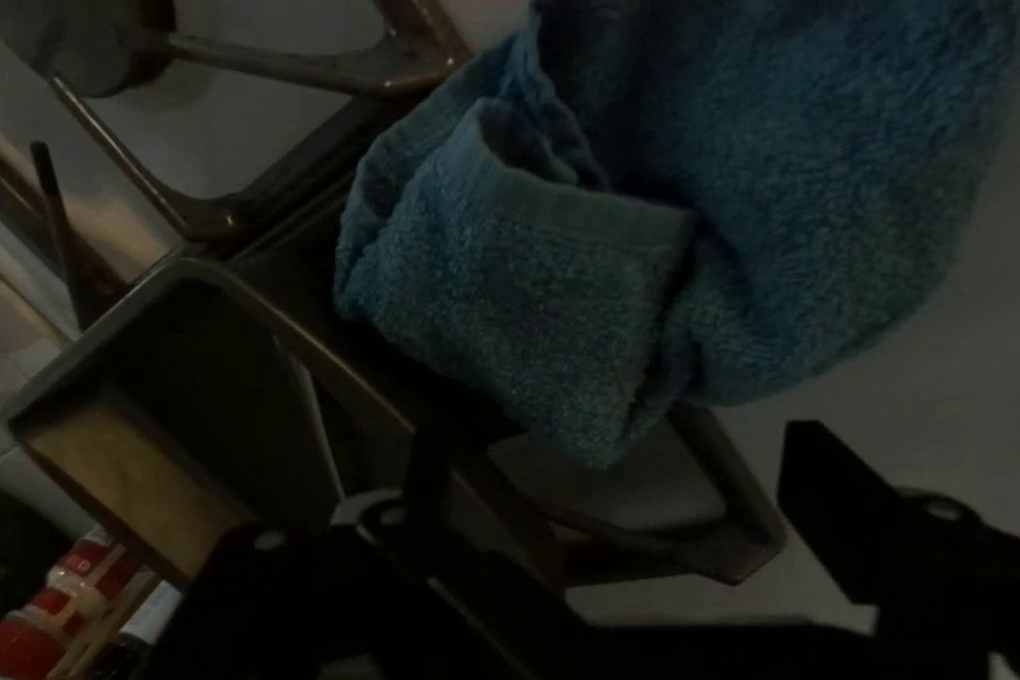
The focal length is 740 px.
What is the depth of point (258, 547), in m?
0.11
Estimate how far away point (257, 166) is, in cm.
31.3
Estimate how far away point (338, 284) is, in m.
0.25
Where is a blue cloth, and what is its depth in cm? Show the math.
Pixel: (530, 271)
Opposite edges: (340, 233), (960, 233)
Size in pixels = 960 - 340 = 620 px
True size: about 17.4 cm
Depth = focal length * true size / size in pixels = 740 * 17.4 / 620 = 20.8 cm
